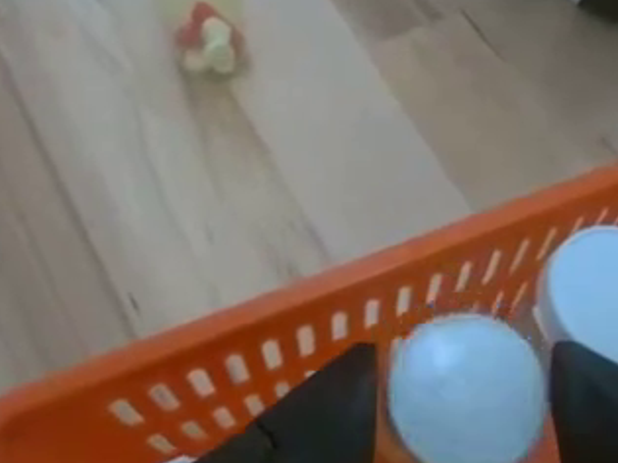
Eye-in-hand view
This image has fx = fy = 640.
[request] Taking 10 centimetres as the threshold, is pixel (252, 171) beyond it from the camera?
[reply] Yes.
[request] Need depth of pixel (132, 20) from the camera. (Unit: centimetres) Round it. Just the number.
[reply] 21
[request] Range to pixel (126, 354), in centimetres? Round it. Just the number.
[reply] 11
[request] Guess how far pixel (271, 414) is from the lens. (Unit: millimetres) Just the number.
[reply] 77
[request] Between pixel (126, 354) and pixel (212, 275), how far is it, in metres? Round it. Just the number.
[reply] 0.07
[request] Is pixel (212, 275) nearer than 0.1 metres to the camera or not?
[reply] No.
